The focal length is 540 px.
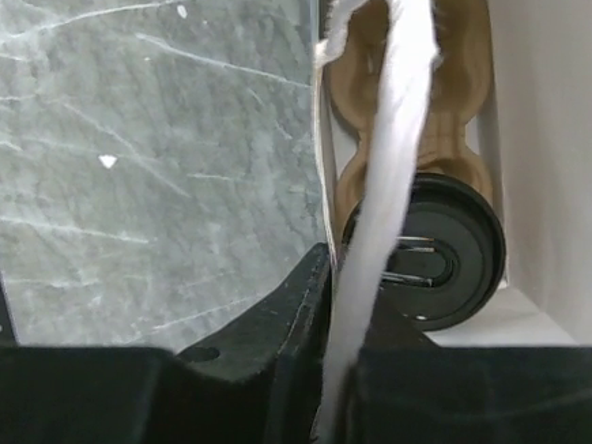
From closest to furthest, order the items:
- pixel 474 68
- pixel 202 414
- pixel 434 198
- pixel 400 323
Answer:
pixel 202 414 < pixel 400 323 < pixel 434 198 < pixel 474 68

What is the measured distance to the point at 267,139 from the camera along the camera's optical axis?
377mm

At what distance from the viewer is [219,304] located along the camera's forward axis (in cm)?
38.9

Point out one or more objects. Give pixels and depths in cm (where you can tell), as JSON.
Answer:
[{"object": "takeout coffee", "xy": [445, 249], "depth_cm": 25.3}, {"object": "brown pulp carrier", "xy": [463, 72]}]

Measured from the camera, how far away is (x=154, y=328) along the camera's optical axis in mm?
379

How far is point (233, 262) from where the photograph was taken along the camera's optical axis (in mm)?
386

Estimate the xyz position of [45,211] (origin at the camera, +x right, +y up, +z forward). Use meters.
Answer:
(-0.153, 0.007, 0.347)

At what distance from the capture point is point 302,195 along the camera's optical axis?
39.2 centimetres

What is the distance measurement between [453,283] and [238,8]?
231 mm

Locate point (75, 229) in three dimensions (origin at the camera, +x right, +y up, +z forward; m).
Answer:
(-0.138, -0.004, 0.354)

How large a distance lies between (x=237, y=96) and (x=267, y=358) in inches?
12.23

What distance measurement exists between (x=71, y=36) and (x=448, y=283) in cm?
26.5

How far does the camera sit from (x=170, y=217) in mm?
368

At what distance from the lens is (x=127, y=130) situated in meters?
0.351

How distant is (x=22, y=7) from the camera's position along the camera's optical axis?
32.3 cm

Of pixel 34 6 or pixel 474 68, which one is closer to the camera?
pixel 474 68

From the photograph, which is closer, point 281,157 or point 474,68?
point 474,68

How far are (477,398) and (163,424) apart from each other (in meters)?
0.024
